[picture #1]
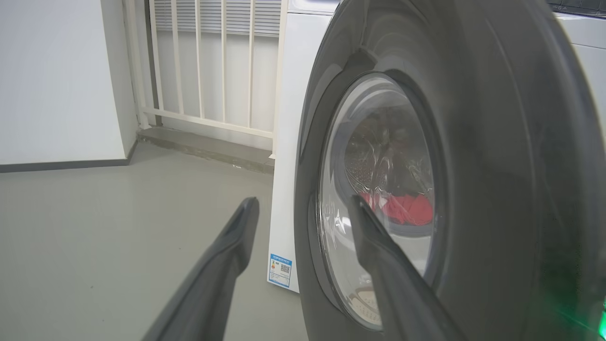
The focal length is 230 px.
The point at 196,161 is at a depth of 140 cm.
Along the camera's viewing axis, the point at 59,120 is 111 cm out.
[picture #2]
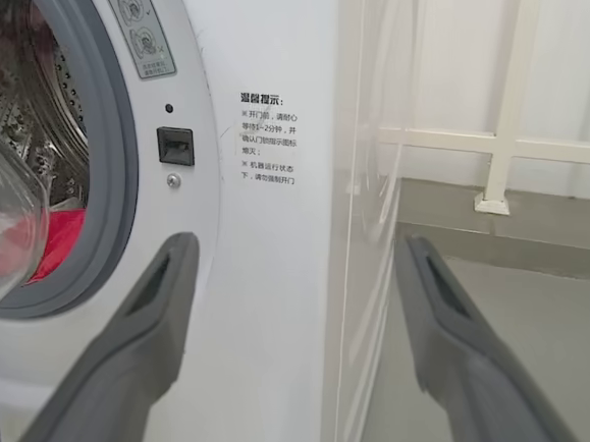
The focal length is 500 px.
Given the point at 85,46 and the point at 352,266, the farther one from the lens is the point at 352,266.
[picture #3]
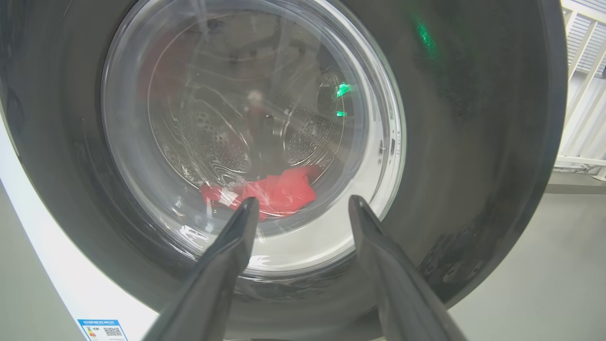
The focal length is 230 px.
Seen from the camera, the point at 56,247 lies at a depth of 29 cm.
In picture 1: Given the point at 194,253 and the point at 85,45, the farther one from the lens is the point at 85,45.
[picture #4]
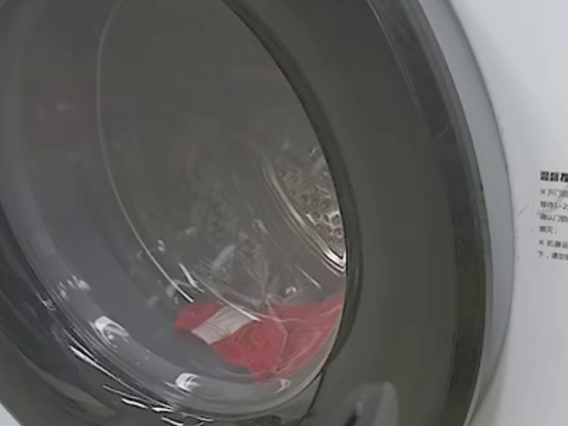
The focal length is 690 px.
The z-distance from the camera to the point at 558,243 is 32 cm.
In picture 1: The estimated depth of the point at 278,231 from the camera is 59 cm.
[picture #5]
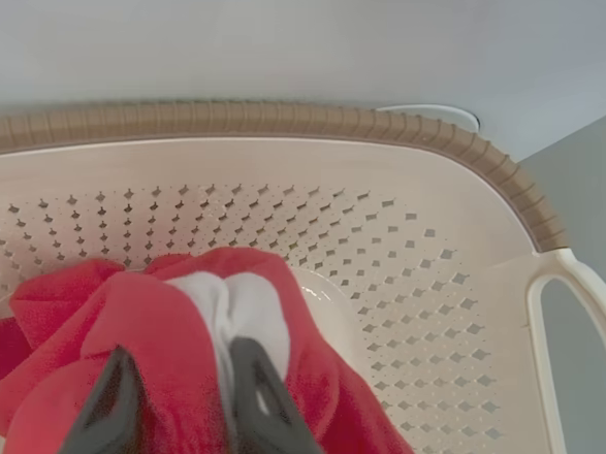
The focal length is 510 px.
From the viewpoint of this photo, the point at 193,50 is 15 cm away.
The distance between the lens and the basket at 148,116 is 17 cm.
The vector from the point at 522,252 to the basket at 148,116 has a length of 14 cm.
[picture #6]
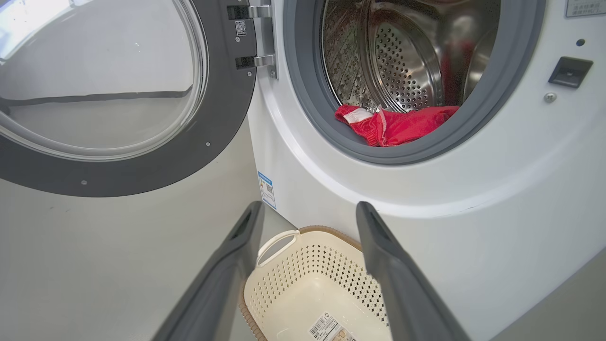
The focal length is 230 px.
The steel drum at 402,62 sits 57 cm from the camera.
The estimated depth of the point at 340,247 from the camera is 44 cm.
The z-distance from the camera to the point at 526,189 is 21 cm.
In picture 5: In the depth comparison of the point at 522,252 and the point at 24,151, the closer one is the point at 24,151.
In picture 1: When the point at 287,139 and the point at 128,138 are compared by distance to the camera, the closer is the point at 287,139.
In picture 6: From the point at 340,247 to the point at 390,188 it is 16 cm.
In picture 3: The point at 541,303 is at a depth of 62 cm.
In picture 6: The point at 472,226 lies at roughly 26 cm from the camera.
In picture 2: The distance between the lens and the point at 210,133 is 27 cm.
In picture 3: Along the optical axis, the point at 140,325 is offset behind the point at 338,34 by 14 cm.
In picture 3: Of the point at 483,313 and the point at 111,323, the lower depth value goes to the point at 111,323.
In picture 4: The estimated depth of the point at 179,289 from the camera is 60 cm.
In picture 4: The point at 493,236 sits 32 cm from the camera.
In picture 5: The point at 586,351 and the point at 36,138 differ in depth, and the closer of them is the point at 36,138.
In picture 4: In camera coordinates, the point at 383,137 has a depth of 31 cm.
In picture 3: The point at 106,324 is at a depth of 37 cm.
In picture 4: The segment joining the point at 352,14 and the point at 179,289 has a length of 36 cm.
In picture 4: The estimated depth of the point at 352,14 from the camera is 30 cm.
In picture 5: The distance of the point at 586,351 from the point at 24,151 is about 40 cm.
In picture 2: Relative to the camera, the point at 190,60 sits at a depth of 25 cm.
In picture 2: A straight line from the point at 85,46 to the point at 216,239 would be 13 cm long.
